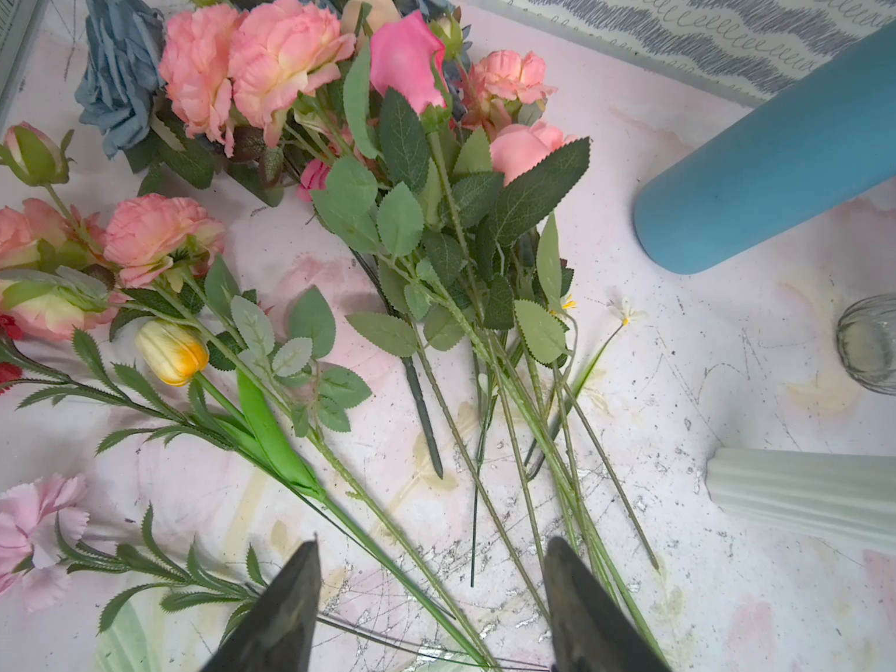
Input: When you look at this photo, can you tell me which of the two, the yellow bud near 175,353 or the white ribbed vase, is positioned farther away from the camera that took it? Use a full sentence.
Output: Out of the yellow bud near 175,353 and the white ribbed vase, the one further from the camera is the white ribbed vase.
Input: Does a 2.2 cm opening suffice to grasp the yellow bud near 175,353 across its width? Reply YES or NO.
Output: NO
